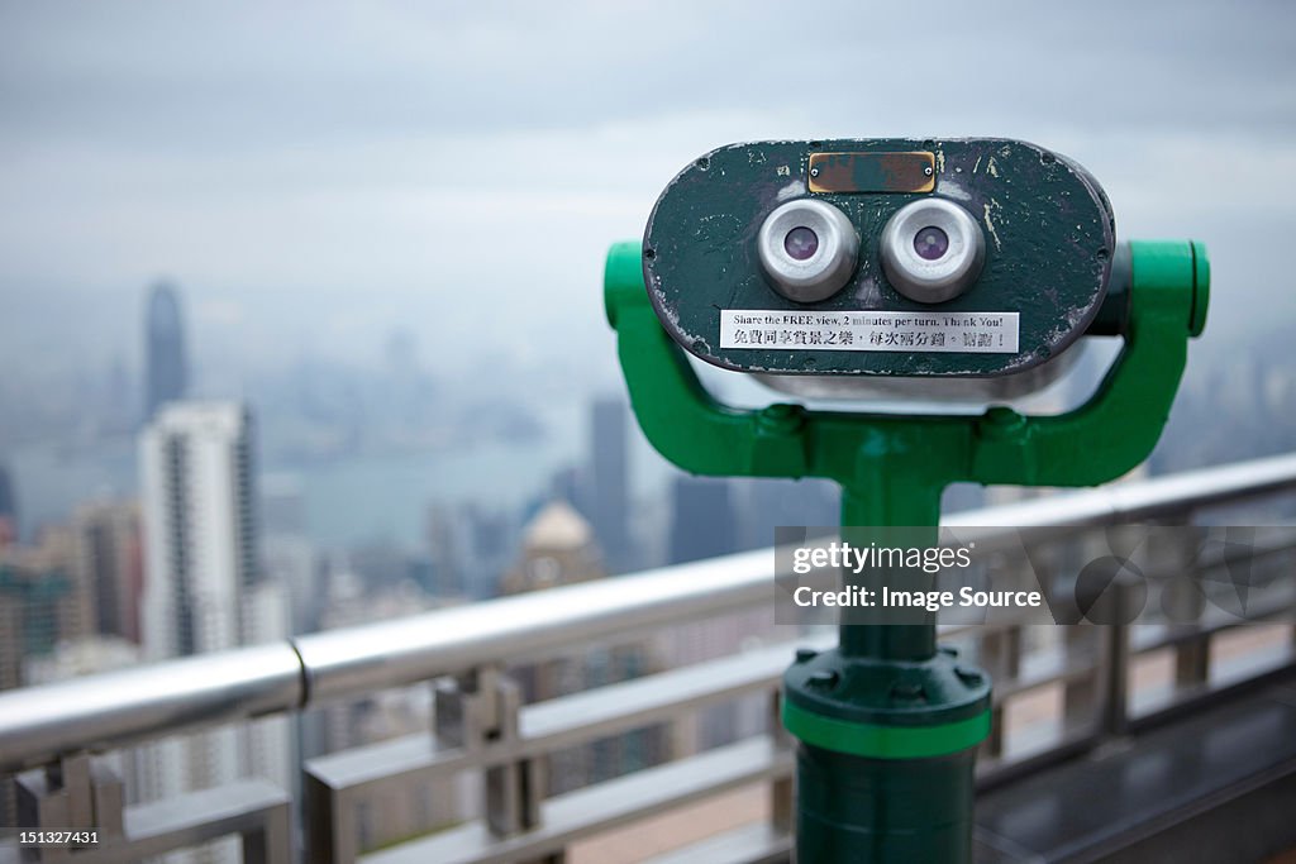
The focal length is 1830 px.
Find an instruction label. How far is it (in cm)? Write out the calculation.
Location: (871, 330)
Edges: (720, 328), (1016, 333)
Span in pixels = sqrt((1016 - 720)^2 + (333 - 328)^2) = 296 px
Real span ≈ 16.4 cm
Depth = focal length * real span / span in pixels = 1830 * 16.4 / 296 = 101.4 cm
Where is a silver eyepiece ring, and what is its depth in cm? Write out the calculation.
Location: (932, 251)
Edges: (899, 290), (966, 210)
Span in pixels = sqrt((966 - 899)^2 + (290 - 210)^2) = 104 px
Real span ≈ 5.7 cm
Depth = focal length * real span / span in pixels = 1830 * 5.7 / 104 = 100.3 cm
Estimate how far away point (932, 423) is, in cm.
115.2
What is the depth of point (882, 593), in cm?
117.6
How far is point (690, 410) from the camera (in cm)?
117.3
